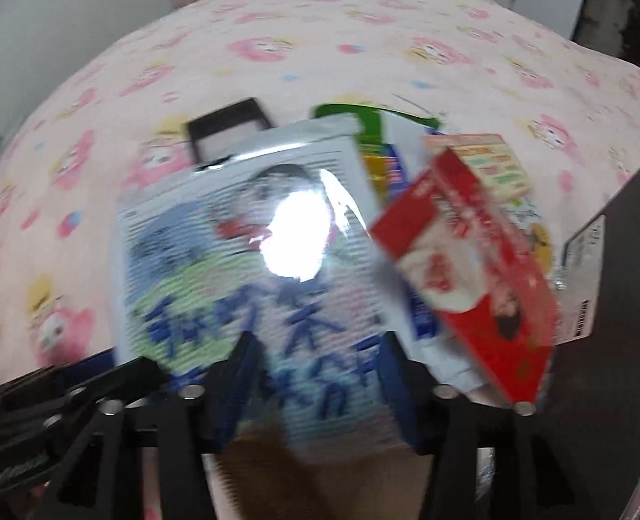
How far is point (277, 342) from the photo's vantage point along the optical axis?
12.7 centimetres

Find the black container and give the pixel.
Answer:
(630, 280)

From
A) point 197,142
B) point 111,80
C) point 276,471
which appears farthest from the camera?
point 111,80

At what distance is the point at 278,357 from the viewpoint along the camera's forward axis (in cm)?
12.5

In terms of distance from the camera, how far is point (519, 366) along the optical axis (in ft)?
0.390

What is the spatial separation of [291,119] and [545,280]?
0.781 feet

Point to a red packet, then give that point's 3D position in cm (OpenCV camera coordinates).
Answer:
(469,271), at (7.2, 0.5, 12.3)

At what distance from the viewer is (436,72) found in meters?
0.266

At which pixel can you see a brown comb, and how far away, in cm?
(266,478), 10.3 cm

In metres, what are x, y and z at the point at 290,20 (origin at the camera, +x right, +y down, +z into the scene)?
(-0.048, -0.408, 0.352)

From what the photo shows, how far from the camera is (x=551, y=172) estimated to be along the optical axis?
191mm

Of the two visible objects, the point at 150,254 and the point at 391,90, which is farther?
the point at 391,90

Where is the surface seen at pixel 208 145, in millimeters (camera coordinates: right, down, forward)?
(-92, -95, 207)

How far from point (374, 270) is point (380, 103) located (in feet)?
0.628

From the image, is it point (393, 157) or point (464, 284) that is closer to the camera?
point (464, 284)

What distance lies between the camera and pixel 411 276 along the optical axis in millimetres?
113

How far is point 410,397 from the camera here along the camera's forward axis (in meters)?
0.075

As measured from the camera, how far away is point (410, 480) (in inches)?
4.44

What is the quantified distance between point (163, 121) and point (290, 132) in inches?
6.74

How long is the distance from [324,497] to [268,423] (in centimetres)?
5.5
